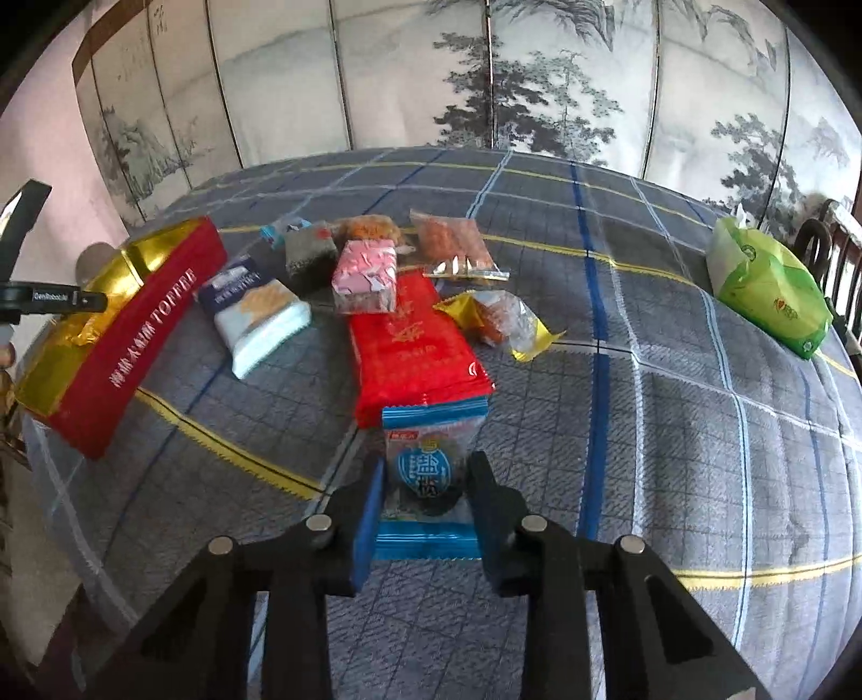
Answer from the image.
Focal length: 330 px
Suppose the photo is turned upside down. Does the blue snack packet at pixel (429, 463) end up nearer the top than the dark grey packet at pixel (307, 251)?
Yes
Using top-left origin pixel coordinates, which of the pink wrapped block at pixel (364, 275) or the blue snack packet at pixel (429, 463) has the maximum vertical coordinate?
The blue snack packet
